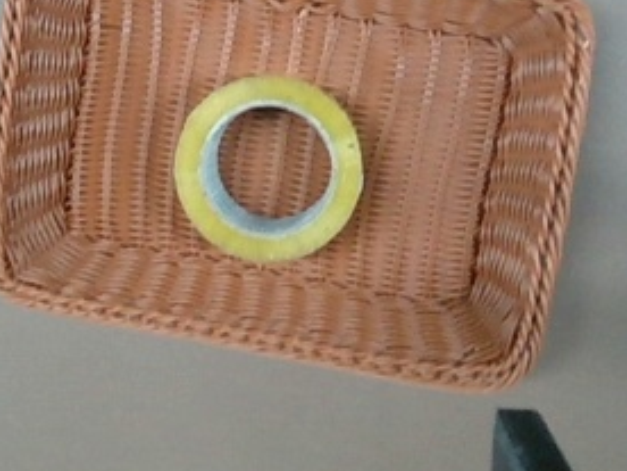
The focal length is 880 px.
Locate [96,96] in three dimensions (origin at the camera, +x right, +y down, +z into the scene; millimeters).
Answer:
(-144, -92, 574)

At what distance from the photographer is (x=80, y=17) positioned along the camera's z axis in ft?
1.833

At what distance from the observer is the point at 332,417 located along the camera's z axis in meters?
0.606

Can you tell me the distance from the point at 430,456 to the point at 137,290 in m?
0.223

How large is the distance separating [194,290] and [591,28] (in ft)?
0.953

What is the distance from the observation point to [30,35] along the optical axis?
52.2cm

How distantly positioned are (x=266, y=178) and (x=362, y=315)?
4.22 inches

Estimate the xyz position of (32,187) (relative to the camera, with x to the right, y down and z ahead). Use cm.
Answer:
(-17.9, -3.1, 55.8)

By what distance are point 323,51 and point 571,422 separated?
29.1cm

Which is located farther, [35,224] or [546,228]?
[35,224]

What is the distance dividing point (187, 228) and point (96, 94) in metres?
0.108

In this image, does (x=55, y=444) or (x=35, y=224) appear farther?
(x=55, y=444)

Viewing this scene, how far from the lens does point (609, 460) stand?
23.70 inches

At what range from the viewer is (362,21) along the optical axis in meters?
0.558

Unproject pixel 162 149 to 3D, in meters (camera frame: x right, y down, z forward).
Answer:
(-0.100, -0.058, 0.580)

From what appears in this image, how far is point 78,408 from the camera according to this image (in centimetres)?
61.3

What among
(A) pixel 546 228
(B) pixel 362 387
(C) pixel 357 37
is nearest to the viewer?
(A) pixel 546 228

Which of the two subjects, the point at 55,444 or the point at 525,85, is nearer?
the point at 525,85

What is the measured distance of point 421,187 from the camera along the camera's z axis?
22.68 inches

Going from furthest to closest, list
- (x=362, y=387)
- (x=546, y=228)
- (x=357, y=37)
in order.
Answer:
1. (x=362, y=387)
2. (x=357, y=37)
3. (x=546, y=228)

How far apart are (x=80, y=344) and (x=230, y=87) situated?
21.0 cm

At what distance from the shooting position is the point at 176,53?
56.7 cm

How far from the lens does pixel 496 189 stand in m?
0.569
